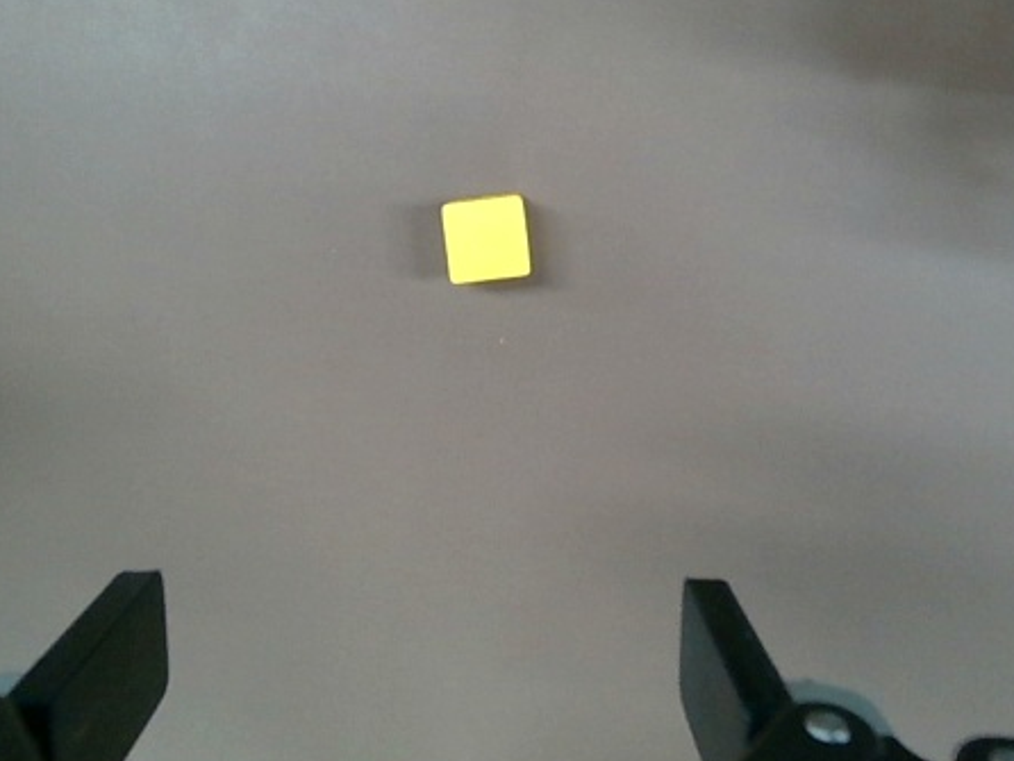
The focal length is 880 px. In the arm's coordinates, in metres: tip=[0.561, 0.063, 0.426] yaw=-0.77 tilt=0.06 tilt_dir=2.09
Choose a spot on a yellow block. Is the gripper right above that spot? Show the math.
Yellow block: at (487, 237)
Going straight down, the gripper lands at: (504, 306)
Gap right in the picture: about -0.008 m
Gap up in the picture: about 0.048 m
Picture right, in the arm's axes = (cos(yaw), sin(yaw)) = (cos(-0.77), sin(-0.77)) = (0.718, -0.696)
Picture up, in the arm's axes = (-sin(yaw), cos(yaw)) = (0.696, 0.718)
Move = gap right * picture right + gap up * picture up = -0.008 * (0.718, -0.696) + 0.048 * (0.696, 0.718) = (0.028, 0.040) m
New position = tip + move = (0.561, 0.063) + (0.028, 0.040) = (0.589, 0.103) m
Distance to move = sqrt(0.028^2 + 0.040^2) = 0.049 m
Lined up (within 0.02 m)? 0.049 >= 0.02, so no
